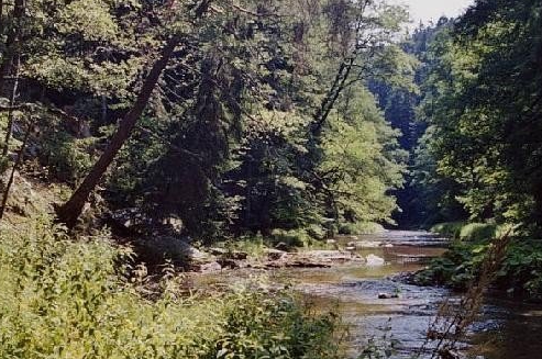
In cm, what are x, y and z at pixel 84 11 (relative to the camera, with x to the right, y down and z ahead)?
(-513, -462, 1618)

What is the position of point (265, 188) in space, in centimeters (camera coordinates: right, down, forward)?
(-31, 48, 3208)

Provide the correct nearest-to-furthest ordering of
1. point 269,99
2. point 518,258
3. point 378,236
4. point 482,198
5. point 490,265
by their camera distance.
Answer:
point 490,265 → point 518,258 → point 269,99 → point 482,198 → point 378,236

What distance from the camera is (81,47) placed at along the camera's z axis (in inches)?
796

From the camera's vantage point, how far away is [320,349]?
6718 millimetres

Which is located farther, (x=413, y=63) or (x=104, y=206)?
(x=413, y=63)

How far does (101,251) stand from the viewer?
291 inches

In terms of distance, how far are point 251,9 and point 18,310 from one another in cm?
1518

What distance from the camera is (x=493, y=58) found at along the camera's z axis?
23.3m

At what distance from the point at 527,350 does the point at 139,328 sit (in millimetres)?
6063

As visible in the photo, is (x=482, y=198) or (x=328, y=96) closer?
(x=482, y=198)

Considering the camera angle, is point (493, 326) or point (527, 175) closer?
point (493, 326)

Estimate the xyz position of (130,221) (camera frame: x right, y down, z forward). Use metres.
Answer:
(-5.73, 1.70, 23.75)

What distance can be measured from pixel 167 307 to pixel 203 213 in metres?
18.4

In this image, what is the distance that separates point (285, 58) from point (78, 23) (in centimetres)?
794

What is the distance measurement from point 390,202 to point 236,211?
1871 centimetres

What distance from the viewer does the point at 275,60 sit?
88.1ft

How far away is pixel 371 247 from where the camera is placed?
34512 mm

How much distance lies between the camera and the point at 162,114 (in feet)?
81.1

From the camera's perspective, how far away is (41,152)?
22.2 metres

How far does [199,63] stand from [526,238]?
42.2ft

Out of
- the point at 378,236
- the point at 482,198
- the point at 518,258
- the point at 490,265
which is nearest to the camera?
the point at 490,265

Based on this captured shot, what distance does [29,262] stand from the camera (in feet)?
29.2
